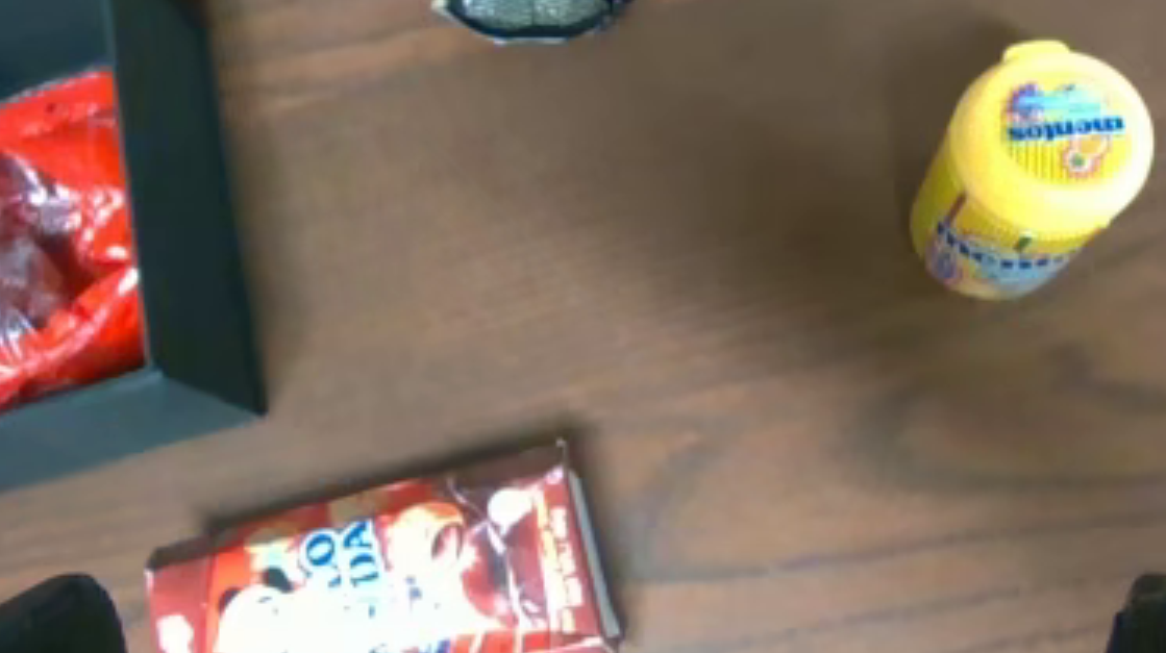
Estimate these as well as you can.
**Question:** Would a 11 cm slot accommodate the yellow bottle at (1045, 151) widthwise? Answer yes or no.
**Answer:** Yes.

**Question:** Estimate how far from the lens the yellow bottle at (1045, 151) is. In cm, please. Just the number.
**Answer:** 29.0

